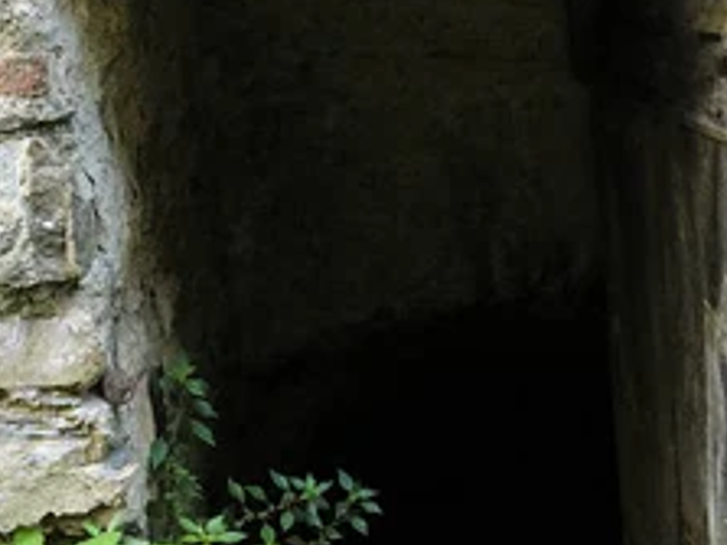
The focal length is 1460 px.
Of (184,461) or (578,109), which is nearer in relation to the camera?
(184,461)

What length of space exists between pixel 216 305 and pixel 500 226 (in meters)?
1.12

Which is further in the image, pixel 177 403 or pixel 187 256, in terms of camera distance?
pixel 187 256

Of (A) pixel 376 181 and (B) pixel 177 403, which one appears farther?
(A) pixel 376 181

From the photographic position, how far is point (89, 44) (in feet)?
7.33

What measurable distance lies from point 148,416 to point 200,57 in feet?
3.91

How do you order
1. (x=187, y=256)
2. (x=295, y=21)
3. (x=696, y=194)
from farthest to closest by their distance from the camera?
(x=295, y=21), (x=187, y=256), (x=696, y=194)

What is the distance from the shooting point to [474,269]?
168 inches

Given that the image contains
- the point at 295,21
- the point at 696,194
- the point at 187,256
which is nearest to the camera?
the point at 696,194

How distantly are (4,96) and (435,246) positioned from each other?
225 cm

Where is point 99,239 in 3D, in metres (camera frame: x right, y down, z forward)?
(-0.40, -0.05, 2.24)

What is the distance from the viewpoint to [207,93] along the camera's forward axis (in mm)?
3393

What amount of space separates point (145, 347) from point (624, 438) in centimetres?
136

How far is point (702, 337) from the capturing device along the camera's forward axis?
102 inches

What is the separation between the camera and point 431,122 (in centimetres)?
407

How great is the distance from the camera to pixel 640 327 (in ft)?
10.2

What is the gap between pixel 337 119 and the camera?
398cm

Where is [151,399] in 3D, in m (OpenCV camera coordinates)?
(-0.36, 0.22, 2.47)

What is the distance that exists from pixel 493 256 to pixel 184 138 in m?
1.40

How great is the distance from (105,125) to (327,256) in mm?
1794

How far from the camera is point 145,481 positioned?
7.69 ft

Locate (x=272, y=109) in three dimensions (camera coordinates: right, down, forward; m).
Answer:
(-0.23, -0.42, 3.83)

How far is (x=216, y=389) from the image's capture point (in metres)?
3.43
